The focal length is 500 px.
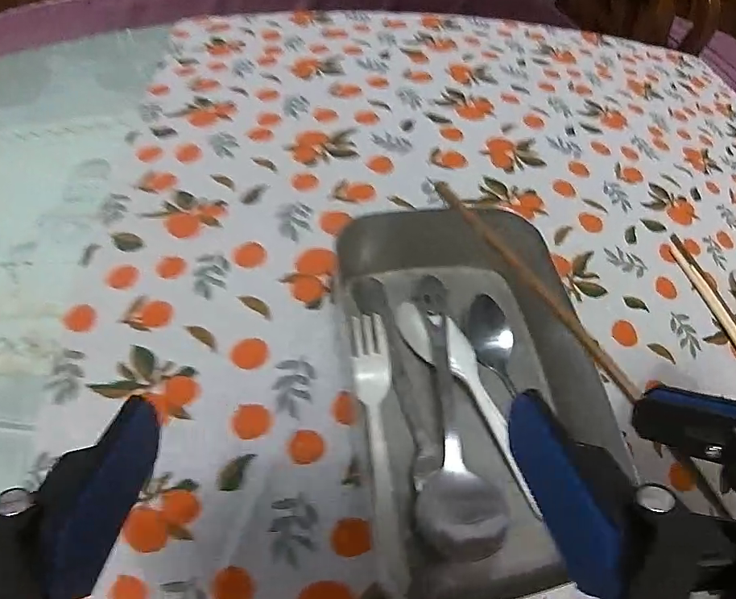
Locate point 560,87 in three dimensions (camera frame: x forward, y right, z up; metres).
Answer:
(0.495, 0.223, 0.235)

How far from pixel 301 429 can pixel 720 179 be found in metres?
0.496

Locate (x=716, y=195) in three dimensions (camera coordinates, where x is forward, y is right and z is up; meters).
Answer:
(0.410, 0.362, 0.099)

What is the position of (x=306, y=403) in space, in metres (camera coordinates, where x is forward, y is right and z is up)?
(0.265, -0.033, -0.057)

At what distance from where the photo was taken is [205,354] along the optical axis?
0.277 m

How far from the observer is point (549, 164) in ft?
1.334

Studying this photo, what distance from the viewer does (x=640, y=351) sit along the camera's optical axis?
0.299m

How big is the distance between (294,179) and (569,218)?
0.719 ft

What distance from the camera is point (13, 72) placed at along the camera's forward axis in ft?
1.571

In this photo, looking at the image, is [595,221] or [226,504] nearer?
[226,504]

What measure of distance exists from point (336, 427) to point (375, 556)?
73 millimetres

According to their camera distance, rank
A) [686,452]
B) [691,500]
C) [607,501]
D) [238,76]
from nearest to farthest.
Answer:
1. [607,501]
2. [686,452]
3. [691,500]
4. [238,76]

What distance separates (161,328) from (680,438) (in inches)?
10.91

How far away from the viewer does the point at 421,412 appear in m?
0.265

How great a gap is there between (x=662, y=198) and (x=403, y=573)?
1.259 ft

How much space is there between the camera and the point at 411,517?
0.753 ft

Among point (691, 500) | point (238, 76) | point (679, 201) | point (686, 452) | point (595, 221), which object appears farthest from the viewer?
point (238, 76)

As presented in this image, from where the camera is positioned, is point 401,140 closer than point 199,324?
No

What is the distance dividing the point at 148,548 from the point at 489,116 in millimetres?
442

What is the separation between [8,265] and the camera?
0.306m

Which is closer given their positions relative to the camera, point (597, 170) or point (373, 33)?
point (597, 170)

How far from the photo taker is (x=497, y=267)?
0.320 m

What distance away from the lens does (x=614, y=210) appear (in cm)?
37.9
